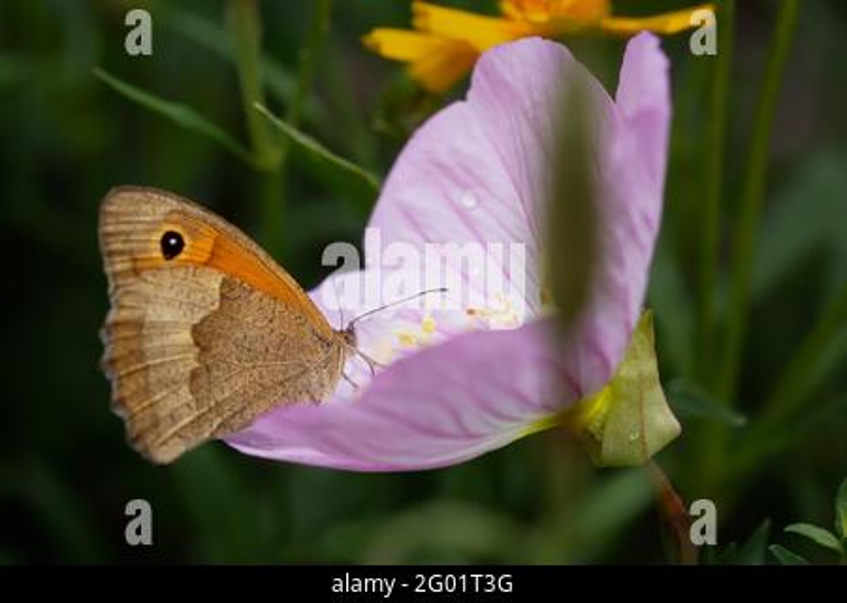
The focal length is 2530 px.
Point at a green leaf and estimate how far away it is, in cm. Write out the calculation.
Position in the image: (177, 114)
Edges: (95, 70), (253, 159)
Apparent size = √((253 − 95)² + (159 − 70)²) = 181 px
Real size ≈ 1.8 cm
Depth = focal length × real size / apparent size = 2530 × 1.8 / 181 = 25.2 cm
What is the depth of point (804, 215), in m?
0.310
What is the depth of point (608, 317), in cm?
19.4
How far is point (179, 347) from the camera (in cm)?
22.2
